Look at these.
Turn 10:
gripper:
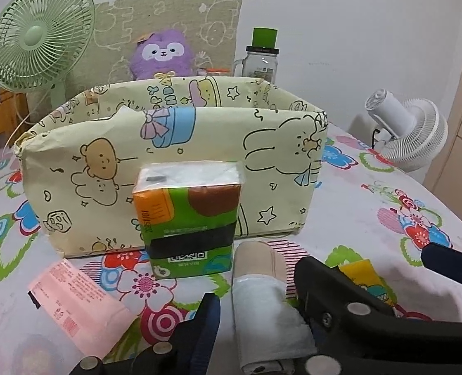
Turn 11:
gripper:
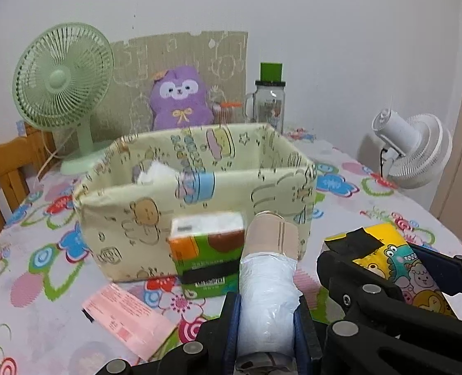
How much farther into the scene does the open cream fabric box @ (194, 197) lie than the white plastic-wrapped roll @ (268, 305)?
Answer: About 85 mm
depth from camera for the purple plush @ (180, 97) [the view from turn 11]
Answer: About 551 mm
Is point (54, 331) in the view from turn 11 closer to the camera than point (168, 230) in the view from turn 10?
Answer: No
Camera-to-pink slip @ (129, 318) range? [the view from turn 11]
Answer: About 169 mm
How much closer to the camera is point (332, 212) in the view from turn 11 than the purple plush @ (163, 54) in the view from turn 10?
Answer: 169 mm
